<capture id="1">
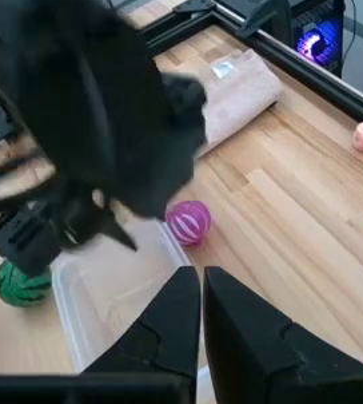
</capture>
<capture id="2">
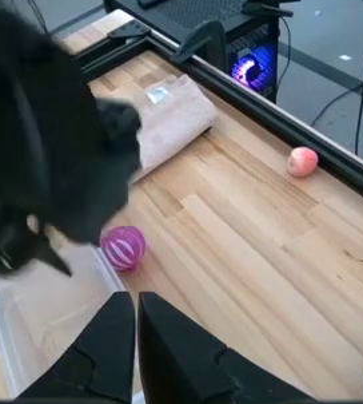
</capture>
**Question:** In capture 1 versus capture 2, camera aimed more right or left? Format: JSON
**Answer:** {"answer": "left"}

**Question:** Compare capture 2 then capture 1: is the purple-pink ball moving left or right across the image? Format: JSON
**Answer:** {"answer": "right"}

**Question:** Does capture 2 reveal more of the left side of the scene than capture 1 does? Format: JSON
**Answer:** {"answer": "no"}

